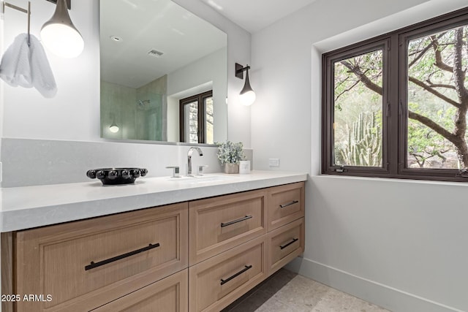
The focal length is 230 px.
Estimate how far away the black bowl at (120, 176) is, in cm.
116.8
